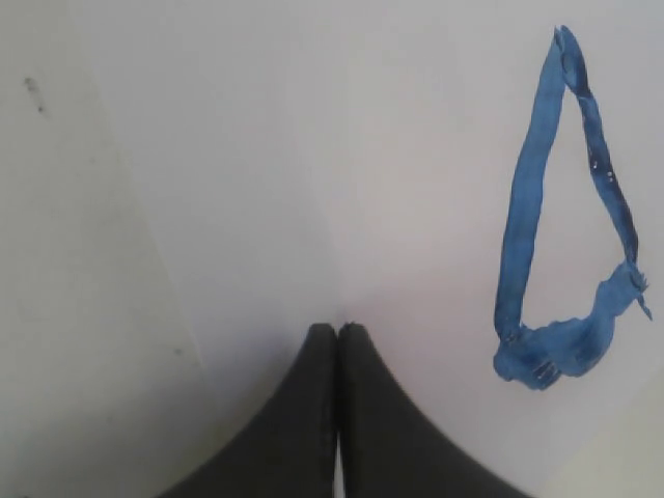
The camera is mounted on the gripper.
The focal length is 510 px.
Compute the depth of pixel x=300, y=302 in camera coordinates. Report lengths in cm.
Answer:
It's about 12.9 centimeters away.
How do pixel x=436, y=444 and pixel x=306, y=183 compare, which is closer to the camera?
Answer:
Pixel x=436, y=444, I think.
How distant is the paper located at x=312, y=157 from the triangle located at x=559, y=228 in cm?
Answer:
I'd say 10.3 centimeters.
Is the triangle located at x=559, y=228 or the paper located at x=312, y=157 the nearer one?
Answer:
The paper sits closer.
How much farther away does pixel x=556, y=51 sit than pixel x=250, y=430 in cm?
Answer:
Around 12.1 centimeters, I think.
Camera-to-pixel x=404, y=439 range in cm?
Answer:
7.3 centimeters, roughly.
